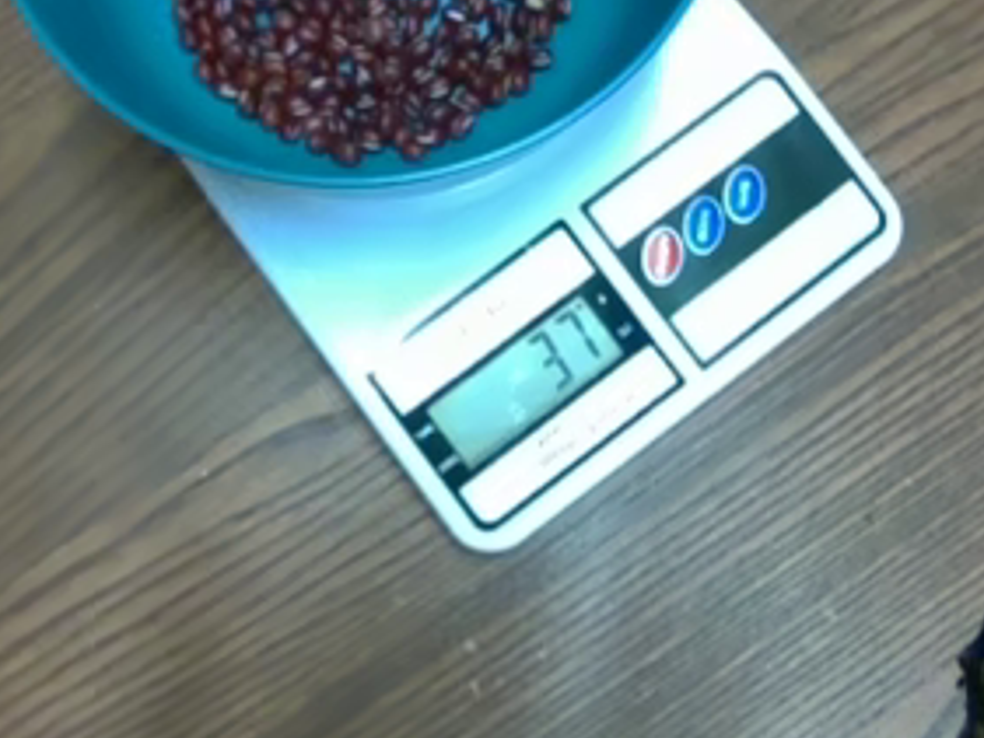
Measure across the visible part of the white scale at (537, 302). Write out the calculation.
Actual size ≈ 15.2 cm
Opposite edges: (335, 369), (777, 48)
Size in pixels = sqrt((777 - 335)^2 + (369 - 48)^2) = 546 px
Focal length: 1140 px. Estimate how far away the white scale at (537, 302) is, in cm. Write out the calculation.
Depth = focal length * actual size / size in pixels = 1140 * 15.2 / 546 = 31.7 cm
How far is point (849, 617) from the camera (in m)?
0.308
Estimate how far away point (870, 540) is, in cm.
31.2
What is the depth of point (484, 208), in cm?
31.0
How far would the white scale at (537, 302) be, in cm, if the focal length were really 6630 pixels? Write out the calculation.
Depth = focal length * actual size / size in pixels = 6630 * 15.2 / 546 = 184.6 cm
